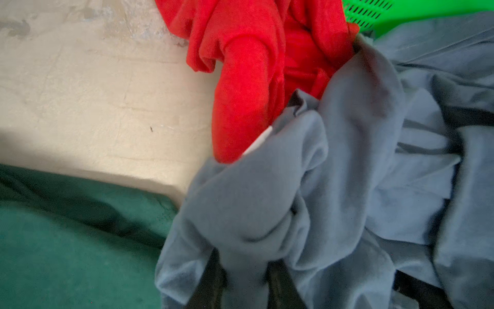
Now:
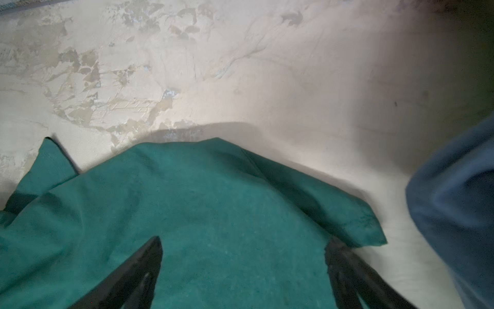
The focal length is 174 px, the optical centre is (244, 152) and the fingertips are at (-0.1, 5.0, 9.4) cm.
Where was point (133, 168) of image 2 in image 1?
out of view
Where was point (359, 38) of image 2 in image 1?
[108, 61]
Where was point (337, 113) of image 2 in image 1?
[89, 144]
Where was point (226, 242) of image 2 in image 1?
out of view
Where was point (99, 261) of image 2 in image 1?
out of view
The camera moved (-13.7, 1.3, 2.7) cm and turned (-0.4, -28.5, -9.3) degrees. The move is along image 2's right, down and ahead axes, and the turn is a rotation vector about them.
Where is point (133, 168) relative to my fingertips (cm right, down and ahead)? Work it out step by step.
Same point in image 1: out of view, so can't triangulate
Depth by eye ≈ 20.3 cm
Right of the camera = (x − centre x) × depth / focal length = (133 − 244) × 20.3 / 174 = -13.0 cm
Down from the camera = (y − centre y) × depth / focal length = (168 − 152) × 20.3 / 174 = 1.9 cm
From the fingertips = (right, down, depth) − fingertips = (-13.0, 1.9, 20.3) − (-0.1, 5.0, 9.4) = (-12.9, -3.1, 10.9) cm
Between the fingers? no
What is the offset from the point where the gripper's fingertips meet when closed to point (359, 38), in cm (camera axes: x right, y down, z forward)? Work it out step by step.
Same point in image 1: (108, 61)
Lens distortion: small
Without the rotation = (108, 61) rotated by (0.4, 28.5, 9.3) degrees = (227, 66)
Disparity in x = 227 − 359 = -132 px
Pixels from centre = 227 − 244 = -17 px
Depth = (focal length × move right − pixels from centre × move ahead) / disparity = (174 × (-13.7) − (-17) × 2.7) / (-132) = (-2383.8 − (-45.9)) / (-132) = -2337.9 / (-132) = 17.7 cm
Right of the camera ≈ 11.8 cm
Down from the camera ≈ -10.9 cm
From the fingertips = (right, down, depth) − fingertips = (11.8, -10.9, 17.7) − (-0.1, 5.0, 9.4) = (11.9, -15.9, 8.3) cm
Between the fingers? no
